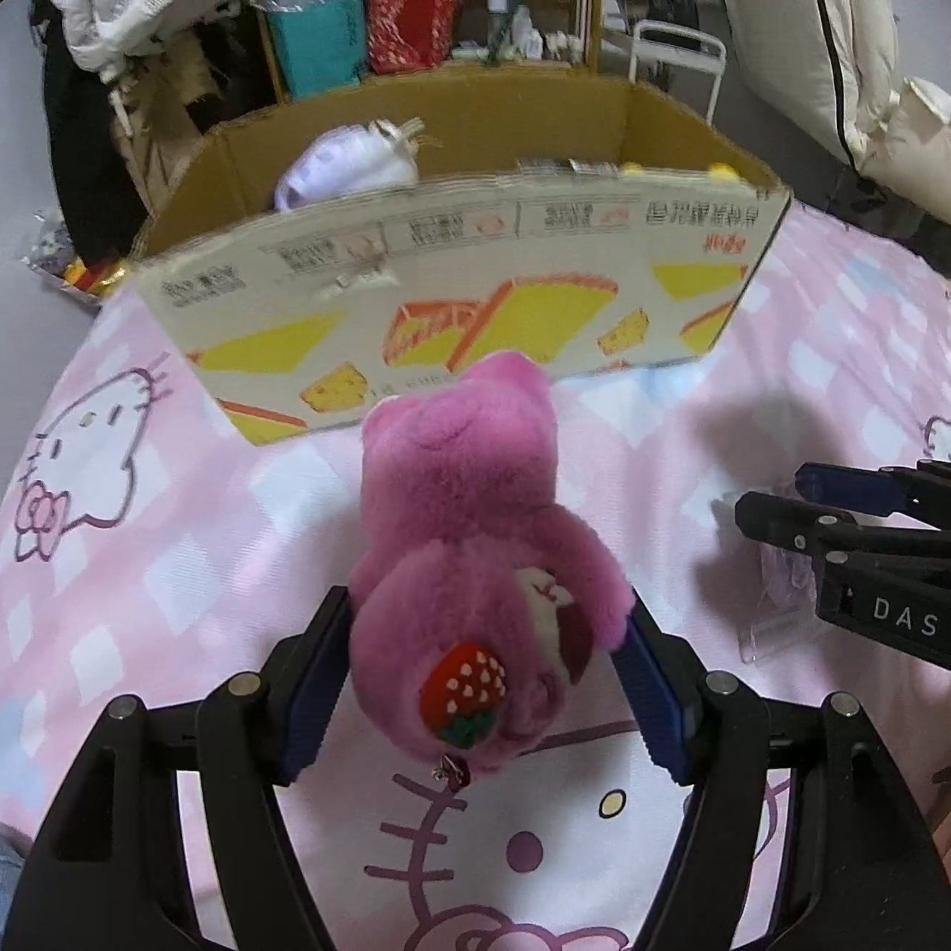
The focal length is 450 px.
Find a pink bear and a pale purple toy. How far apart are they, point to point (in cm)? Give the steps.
Pink bear: at (475, 557), depth ≈ 9.0 cm
Pale purple toy: at (343, 165), depth ≈ 11.4 cm
Difference in the image plane ≈ 12.3 cm
Depth difference = 11.4 − 9.0 = 2.4 cm
Total distance = √(difference in the image plane² + depth difference²) = √(12.3² + 2.4²) = 12.5 cm
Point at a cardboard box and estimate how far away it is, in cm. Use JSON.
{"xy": [467, 322], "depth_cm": 15.9}
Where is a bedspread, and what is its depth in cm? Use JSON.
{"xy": [145, 571], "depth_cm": 16.5}
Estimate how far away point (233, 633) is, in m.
0.16
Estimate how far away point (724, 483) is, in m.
0.19
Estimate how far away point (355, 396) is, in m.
0.18
